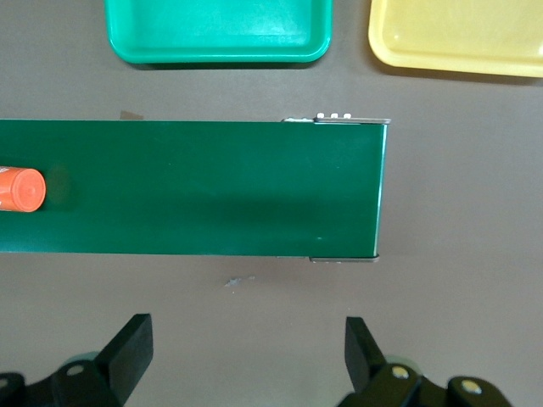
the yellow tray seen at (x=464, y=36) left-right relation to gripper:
right
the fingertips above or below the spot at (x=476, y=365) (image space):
above
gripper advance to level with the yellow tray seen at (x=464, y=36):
10 inches
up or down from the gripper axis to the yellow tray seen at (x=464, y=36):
up
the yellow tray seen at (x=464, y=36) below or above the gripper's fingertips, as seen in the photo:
above
